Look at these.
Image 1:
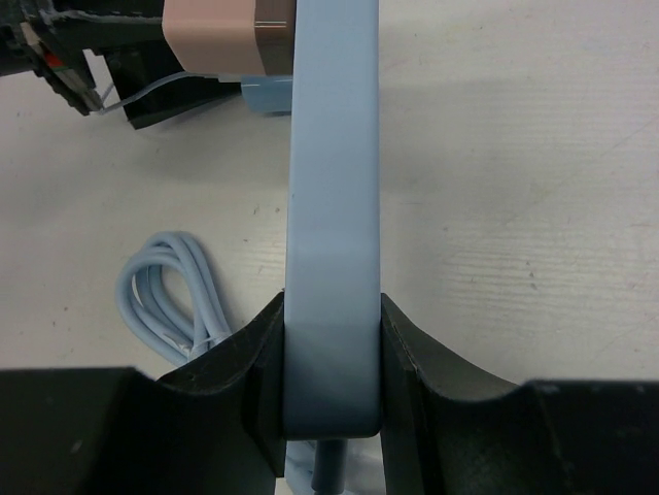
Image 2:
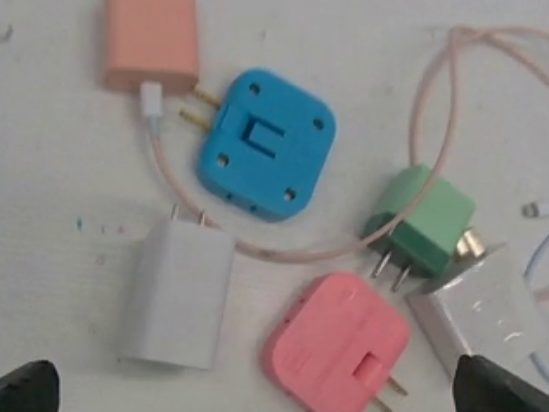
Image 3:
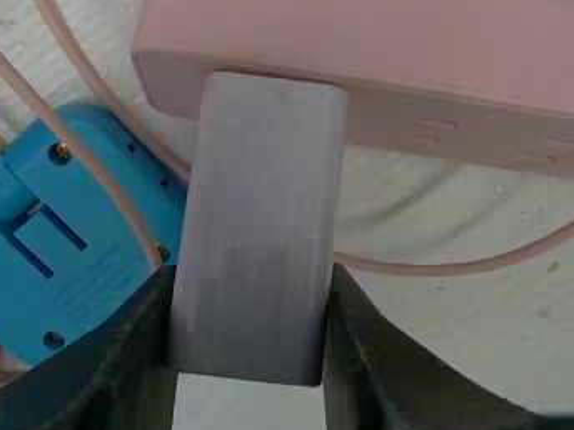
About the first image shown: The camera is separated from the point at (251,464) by 0.078 meters.
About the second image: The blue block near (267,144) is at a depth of 0.324 meters.
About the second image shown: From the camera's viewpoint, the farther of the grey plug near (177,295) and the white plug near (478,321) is the white plug.
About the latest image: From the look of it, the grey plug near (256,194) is 0.120 meters from the camera.
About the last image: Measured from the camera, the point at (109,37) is 0.165 meters away.
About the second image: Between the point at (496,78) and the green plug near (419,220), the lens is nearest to the green plug near (419,220).
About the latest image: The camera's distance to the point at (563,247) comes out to 0.188 meters.
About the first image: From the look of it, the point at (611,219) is 0.174 meters from the camera.
